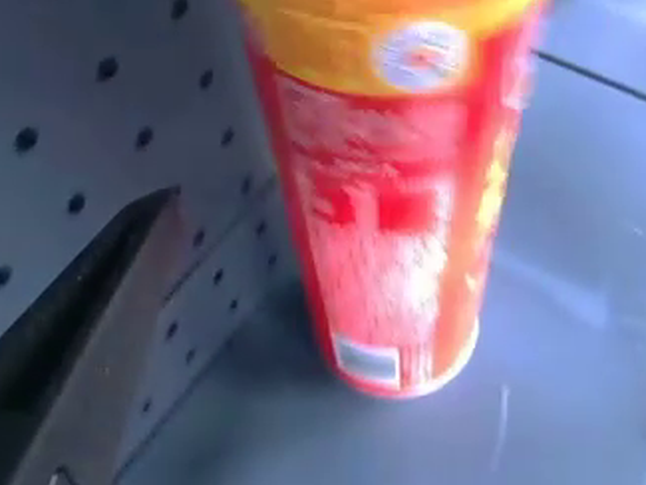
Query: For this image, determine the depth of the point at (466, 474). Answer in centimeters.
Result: About 22.8 centimeters
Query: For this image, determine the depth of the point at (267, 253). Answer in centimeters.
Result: About 25.9 centimeters
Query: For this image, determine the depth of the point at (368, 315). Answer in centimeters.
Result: About 19.0 centimeters
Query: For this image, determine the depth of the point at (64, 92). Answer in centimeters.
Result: About 15.1 centimeters
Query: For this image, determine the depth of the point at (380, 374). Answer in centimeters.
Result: About 22.8 centimeters
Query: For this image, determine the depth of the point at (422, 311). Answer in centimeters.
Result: About 18.7 centimeters
